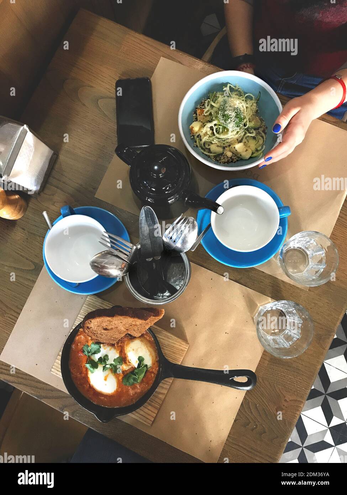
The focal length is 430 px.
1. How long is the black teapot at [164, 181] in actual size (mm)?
About 199 mm, I think.
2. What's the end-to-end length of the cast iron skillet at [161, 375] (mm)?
About 316 mm.
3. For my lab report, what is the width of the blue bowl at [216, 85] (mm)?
Something like 177 mm.
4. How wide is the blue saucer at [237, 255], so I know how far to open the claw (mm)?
Approximately 150 mm.
